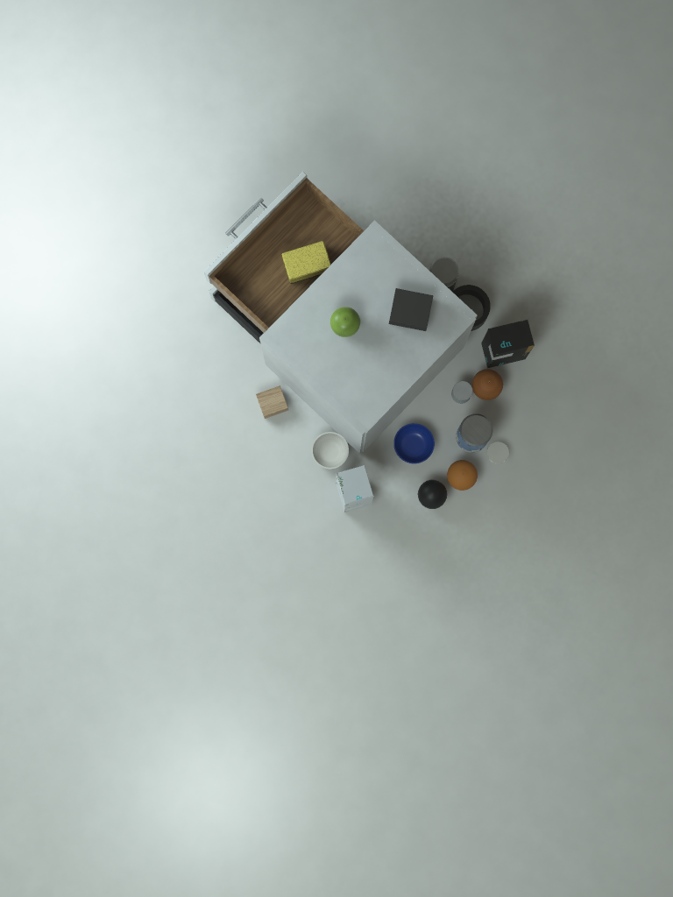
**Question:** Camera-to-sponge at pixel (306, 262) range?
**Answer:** Its depth is about 10.8 feet.

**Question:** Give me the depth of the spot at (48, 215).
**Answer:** Looks like 11.7 feet.

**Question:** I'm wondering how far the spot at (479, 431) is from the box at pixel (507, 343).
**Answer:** Around 0.7 feet.

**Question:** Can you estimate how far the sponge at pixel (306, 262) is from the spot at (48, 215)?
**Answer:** Approximately 2.2 feet.

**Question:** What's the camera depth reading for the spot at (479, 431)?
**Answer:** Around 11.2 feet.

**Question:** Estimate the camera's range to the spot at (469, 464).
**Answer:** It's 11.3 feet away.

